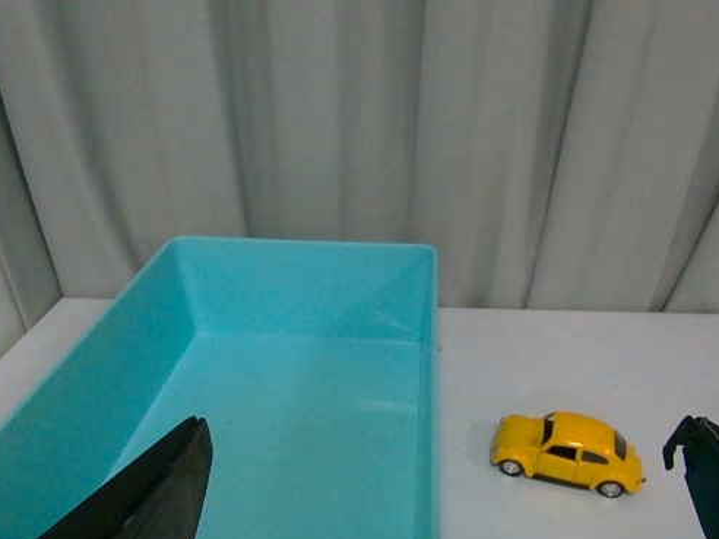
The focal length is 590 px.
- point (227, 56) depth value: 50.3 cm.
- point (390, 273) observed depth: 52.1 cm.
- point (539, 116) depth: 50.3 cm.
- estimated 3D distance, point (227, 56) to point (456, 307): 32.6 cm.
- distance point (614, 342) to point (539, 116): 23.1 cm.
- depth at point (309, 428): 45.5 cm.
- lens-to-point (624, 227) distance: 54.4 cm.
- point (456, 307) camera depth: 61.5 cm.
